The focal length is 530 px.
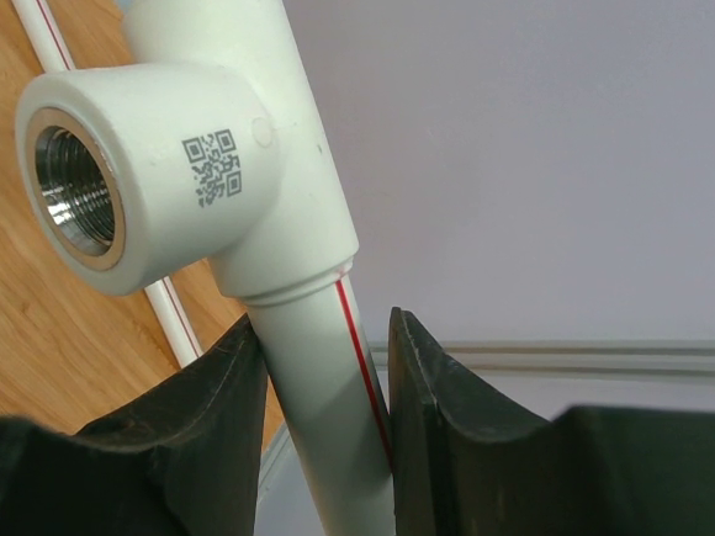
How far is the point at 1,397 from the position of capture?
1.293 feet

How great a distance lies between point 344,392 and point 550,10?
0.382m

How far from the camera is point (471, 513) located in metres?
0.059

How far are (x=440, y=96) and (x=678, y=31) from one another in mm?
180

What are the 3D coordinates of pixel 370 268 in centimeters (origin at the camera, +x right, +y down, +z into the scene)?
(1.5, 0.0, 65.4)

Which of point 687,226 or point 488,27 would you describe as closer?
point 488,27

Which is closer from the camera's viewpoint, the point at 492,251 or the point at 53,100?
the point at 53,100

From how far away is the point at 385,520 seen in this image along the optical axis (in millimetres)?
135

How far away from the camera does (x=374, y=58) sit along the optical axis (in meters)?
0.476

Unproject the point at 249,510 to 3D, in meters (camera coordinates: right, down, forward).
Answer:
(-0.023, 0.052, 0.112)

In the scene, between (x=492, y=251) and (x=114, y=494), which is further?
(x=492, y=251)

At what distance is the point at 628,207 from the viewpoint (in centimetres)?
47.6

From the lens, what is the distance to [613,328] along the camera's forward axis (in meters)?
0.564

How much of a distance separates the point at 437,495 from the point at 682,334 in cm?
55.7

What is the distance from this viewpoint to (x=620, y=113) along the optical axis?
428 millimetres

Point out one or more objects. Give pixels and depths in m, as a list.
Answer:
- pipe (313,340): 0.118 m
- tee (133,174): 0.080 m

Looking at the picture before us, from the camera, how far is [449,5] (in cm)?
42.3

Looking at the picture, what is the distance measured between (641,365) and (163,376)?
478mm
